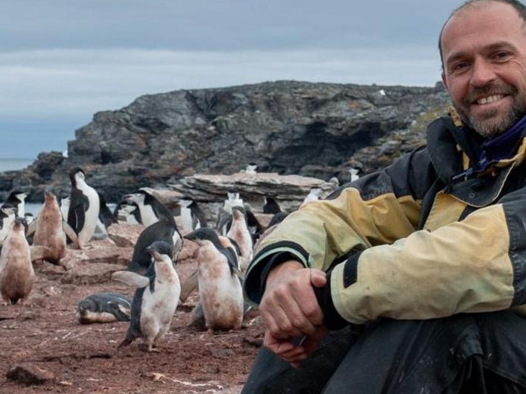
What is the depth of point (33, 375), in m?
5.926
